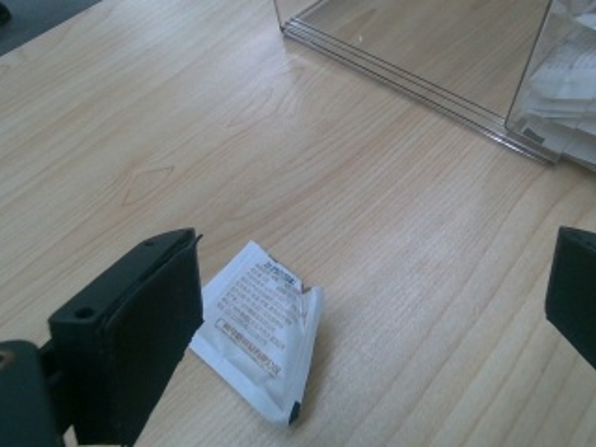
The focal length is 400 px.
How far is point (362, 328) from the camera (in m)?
0.158
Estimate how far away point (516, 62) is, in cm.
23.2
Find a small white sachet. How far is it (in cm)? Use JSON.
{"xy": [261, 326], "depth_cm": 15.4}
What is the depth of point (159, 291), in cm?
7.6
